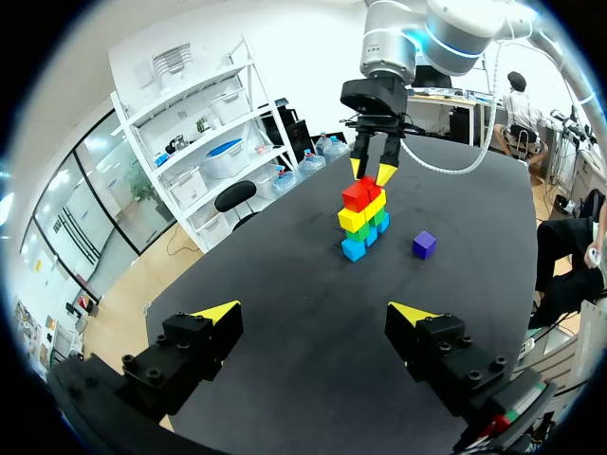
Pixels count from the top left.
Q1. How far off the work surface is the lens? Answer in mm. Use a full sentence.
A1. The camera is 284 millimeters above the work surface.

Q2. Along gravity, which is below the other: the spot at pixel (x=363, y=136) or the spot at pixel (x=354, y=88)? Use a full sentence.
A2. The one that's lower is the spot at pixel (x=363, y=136).

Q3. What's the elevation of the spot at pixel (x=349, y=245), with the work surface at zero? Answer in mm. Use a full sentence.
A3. Measured up from the work surface, the spot at pixel (x=349, y=245) is at 31 millimeters.

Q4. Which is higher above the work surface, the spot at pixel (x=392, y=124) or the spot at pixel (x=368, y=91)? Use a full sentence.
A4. Of the spot at pixel (x=392, y=124) and the spot at pixel (x=368, y=91), the spot at pixel (x=368, y=91) is higher.

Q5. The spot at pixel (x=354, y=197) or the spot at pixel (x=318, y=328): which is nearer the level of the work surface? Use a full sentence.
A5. The one that's lower is the spot at pixel (x=318, y=328).

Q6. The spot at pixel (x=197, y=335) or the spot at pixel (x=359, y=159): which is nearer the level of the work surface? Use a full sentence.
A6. Of the spot at pixel (x=197, y=335) and the spot at pixel (x=359, y=159), the spot at pixel (x=359, y=159) is lower.

